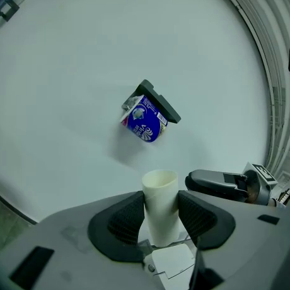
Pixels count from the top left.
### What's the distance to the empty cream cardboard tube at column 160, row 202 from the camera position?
9.8 centimeters

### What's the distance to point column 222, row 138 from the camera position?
50.8 centimeters

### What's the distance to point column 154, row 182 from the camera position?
11.0 centimeters

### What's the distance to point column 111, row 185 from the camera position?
40.9 centimeters

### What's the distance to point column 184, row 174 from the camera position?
50.3 centimeters

